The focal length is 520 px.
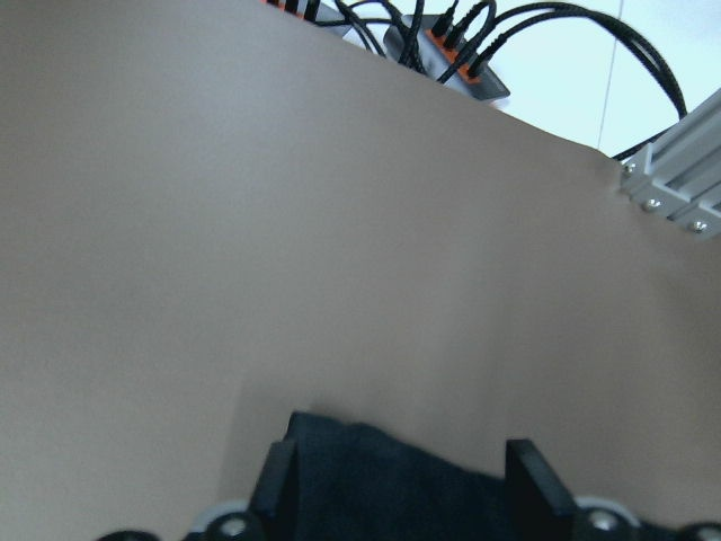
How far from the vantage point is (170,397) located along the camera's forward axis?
0.645 feet

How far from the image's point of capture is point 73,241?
214 mm

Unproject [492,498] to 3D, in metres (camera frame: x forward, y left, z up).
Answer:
(0.186, -0.047, -0.080)

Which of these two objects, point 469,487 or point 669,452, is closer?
point 469,487

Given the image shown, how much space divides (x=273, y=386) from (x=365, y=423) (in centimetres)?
3.9

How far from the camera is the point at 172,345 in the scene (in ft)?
0.673

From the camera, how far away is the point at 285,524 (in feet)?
0.371

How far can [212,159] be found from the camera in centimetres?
24.5

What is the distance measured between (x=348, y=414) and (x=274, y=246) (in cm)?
8.0

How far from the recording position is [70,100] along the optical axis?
0.789ft

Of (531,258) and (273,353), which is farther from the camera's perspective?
(531,258)

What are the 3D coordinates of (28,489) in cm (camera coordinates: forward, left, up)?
(17.4, 11.1, -7.2)

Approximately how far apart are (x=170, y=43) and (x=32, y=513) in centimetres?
21.6

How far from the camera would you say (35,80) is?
24.1cm

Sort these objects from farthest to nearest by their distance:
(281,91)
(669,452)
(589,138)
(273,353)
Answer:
1. (589,138)
2. (281,91)
3. (669,452)
4. (273,353)

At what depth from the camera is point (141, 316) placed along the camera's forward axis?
0.681 feet

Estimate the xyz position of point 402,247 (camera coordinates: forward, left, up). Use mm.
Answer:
(248, -20, 12)

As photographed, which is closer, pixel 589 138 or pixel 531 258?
pixel 531 258

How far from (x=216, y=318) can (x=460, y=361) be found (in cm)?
10.5

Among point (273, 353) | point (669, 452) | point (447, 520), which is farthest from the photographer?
point (669, 452)

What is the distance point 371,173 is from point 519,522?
178mm

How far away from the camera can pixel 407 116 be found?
0.911 feet

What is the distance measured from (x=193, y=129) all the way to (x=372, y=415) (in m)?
0.156
